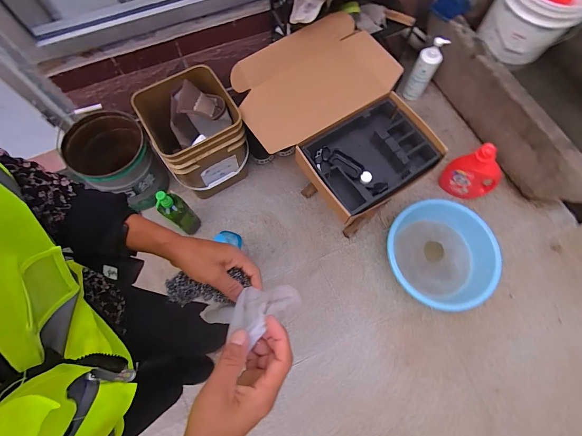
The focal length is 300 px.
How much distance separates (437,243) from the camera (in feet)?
3.626

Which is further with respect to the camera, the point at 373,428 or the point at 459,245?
the point at 459,245

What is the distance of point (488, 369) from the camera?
1.011 m

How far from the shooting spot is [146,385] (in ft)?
2.057

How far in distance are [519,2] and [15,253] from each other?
1535 millimetres

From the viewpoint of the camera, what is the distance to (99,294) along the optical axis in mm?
446

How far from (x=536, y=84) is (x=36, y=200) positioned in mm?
1781

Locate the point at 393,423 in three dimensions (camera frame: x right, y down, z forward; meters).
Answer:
(0.327, 0.653, 0.955)

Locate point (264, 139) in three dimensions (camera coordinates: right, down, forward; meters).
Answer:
(-0.079, -0.236, 0.904)

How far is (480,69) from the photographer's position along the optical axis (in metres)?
1.078

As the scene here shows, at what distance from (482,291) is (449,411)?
1.342 ft

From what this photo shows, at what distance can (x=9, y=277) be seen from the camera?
0.783 ft

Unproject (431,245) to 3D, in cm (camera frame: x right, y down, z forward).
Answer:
(52.0, 10.2, 110.8)

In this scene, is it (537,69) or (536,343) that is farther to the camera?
(537,69)

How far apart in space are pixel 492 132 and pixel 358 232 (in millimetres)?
643

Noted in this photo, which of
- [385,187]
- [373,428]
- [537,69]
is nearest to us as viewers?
[385,187]

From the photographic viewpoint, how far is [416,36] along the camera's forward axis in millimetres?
1236

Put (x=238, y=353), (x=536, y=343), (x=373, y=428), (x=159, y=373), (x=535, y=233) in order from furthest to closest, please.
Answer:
(x=535, y=233), (x=536, y=343), (x=373, y=428), (x=159, y=373), (x=238, y=353)

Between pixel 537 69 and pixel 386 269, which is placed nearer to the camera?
pixel 386 269

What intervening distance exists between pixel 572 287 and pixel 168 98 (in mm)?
1603

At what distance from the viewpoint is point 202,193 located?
1.192 meters

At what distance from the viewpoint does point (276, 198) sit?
119.9cm

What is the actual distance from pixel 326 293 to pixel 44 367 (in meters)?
0.928
